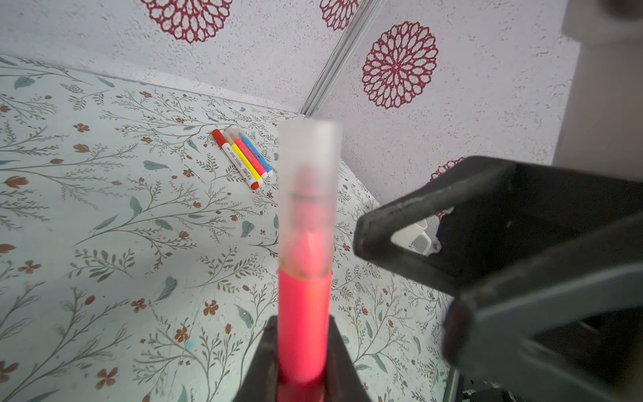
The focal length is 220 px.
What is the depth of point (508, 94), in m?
0.500
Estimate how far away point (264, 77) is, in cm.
65.1
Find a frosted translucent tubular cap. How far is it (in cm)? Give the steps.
Location: (309, 138)
Edge pixels: (307, 279), (310, 119)
Size in pixels = sqrt((310 - 307)^2 + (279 - 119)^2) = 160 px
Physical size: about 3.7 cm
Depth = focal length * physical size / size in pixels = 220 * 3.7 / 160 = 5.1 cm
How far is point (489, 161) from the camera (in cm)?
10.5
